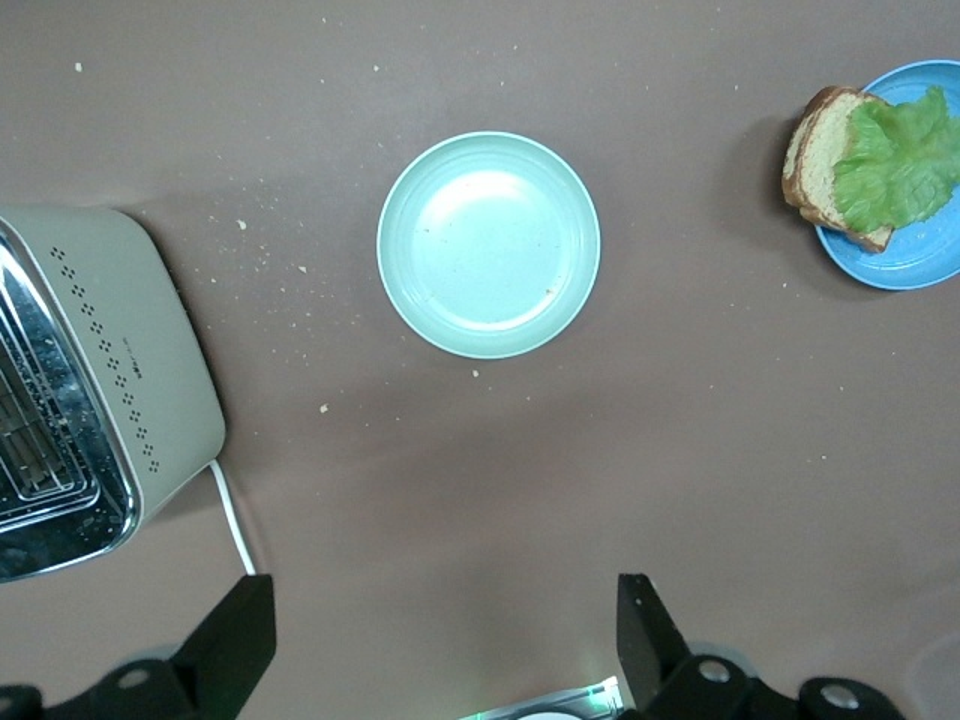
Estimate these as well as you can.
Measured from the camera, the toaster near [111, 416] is 38.6 cm away.
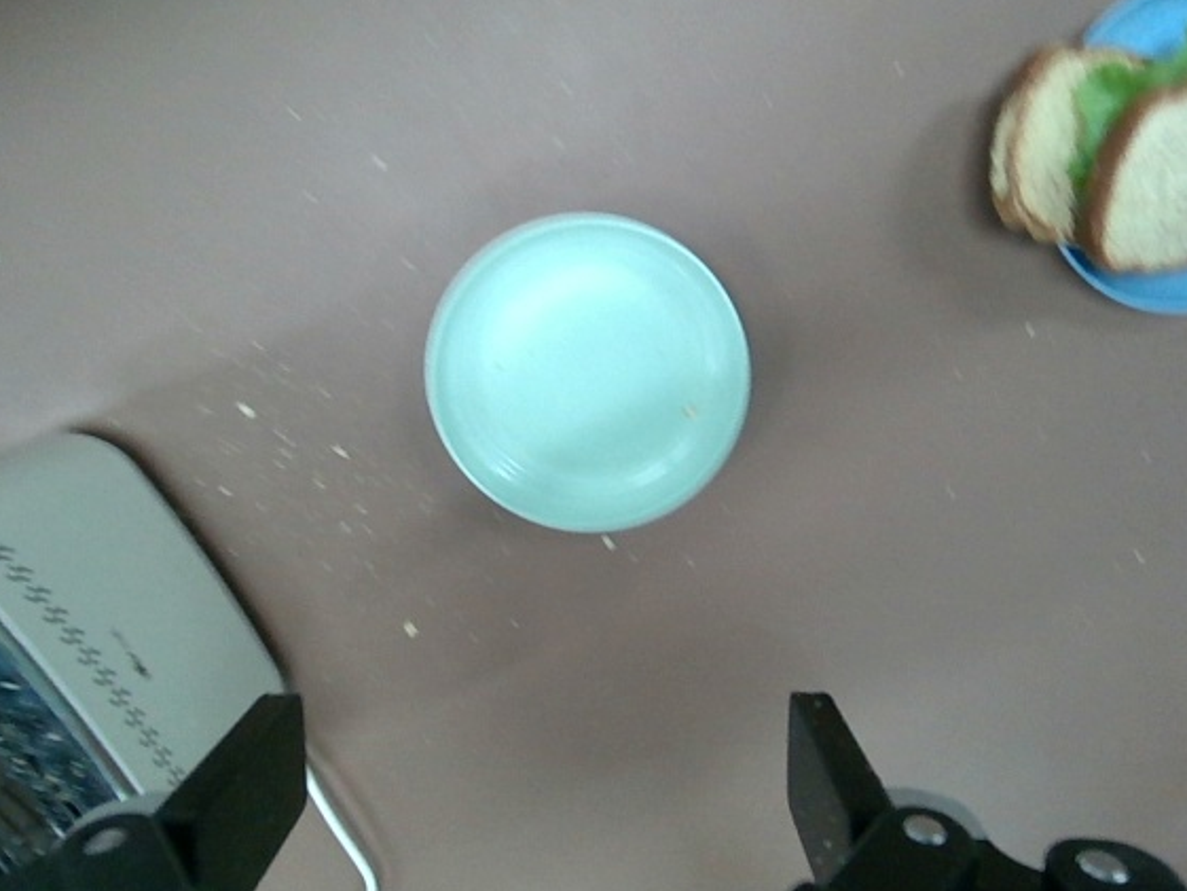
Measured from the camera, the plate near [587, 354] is 52.1 cm away.
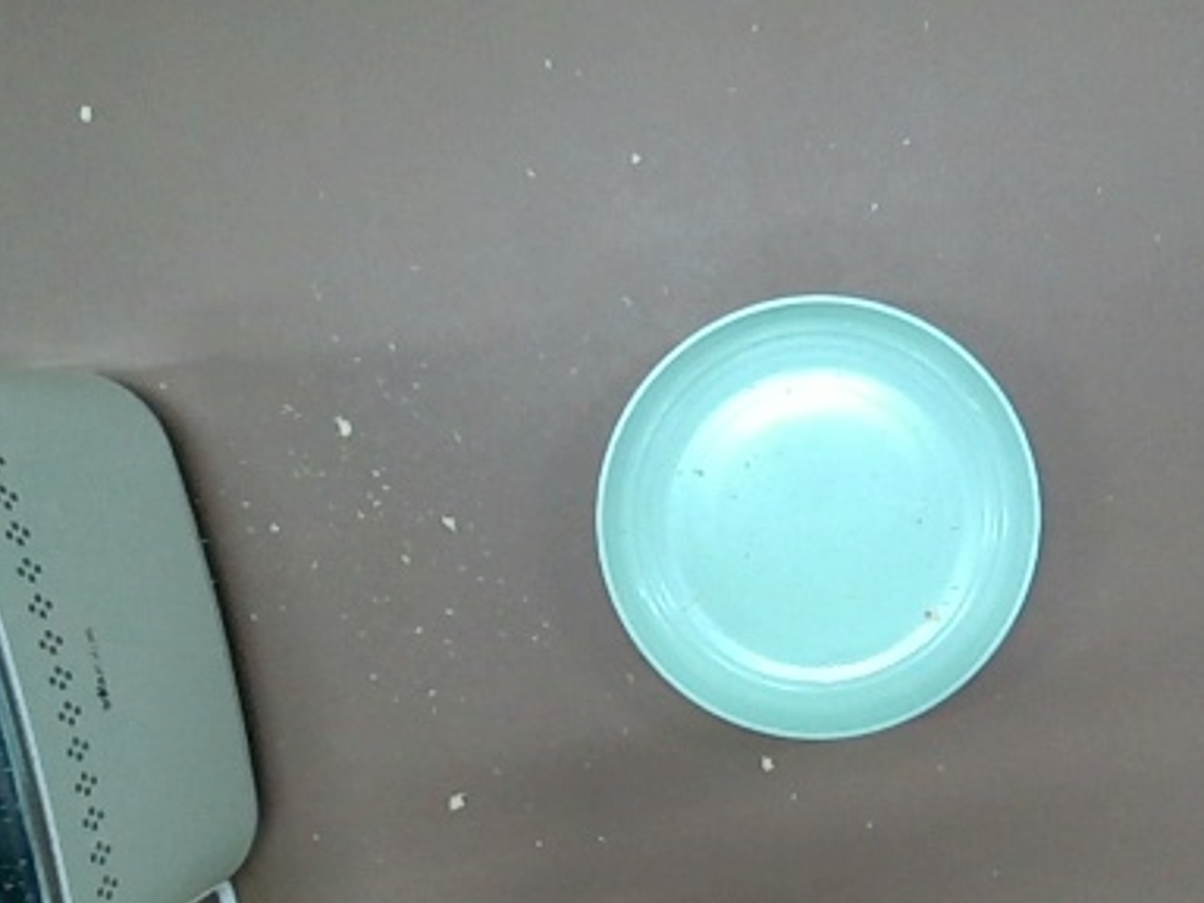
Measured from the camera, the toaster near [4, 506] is 41.7 cm away.
